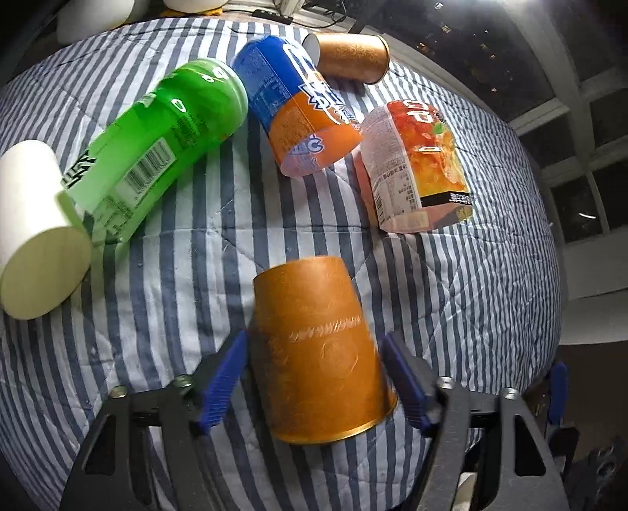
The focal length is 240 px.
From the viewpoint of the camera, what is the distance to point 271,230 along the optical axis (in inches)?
6.40

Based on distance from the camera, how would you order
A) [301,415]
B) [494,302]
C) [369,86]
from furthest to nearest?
[494,302], [369,86], [301,415]

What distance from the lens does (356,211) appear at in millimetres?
194

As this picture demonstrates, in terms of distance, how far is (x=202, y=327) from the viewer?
0.13 m

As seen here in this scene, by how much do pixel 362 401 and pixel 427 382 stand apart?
3.1 cm

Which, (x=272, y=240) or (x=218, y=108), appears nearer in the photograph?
(x=218, y=108)

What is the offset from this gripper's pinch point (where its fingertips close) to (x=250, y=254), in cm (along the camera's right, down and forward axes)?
(-4.2, -4.3, 2.3)

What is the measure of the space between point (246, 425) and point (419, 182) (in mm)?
196

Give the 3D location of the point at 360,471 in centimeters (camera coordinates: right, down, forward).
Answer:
(3.9, 17.8, 15.3)

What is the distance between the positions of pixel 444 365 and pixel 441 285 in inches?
3.26

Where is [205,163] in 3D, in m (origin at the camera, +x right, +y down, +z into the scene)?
(-0.079, -0.075, 0.150)

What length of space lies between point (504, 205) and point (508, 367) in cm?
28.7

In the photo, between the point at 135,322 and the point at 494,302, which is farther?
the point at 494,302

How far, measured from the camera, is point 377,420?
3.53 inches

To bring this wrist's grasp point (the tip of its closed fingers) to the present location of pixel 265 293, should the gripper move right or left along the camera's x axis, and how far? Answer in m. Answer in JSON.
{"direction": "left", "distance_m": 0.024}

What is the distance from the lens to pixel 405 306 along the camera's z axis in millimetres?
198

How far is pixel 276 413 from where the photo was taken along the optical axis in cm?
9.9

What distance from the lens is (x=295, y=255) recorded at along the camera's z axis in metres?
0.17

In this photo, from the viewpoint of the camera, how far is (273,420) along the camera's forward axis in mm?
99

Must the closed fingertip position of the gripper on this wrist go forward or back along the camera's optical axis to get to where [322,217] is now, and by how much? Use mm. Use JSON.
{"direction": "forward", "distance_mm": 50}

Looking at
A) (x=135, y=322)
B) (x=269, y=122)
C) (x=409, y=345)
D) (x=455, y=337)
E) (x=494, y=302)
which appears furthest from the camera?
(x=494, y=302)

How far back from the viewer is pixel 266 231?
0.16 metres

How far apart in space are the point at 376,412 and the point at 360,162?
0.20m

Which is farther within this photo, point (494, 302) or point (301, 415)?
point (494, 302)

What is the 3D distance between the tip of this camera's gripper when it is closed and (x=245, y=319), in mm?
46

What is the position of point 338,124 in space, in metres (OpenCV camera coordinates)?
(0.014, -0.085, 0.125)

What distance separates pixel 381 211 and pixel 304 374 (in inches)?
5.12
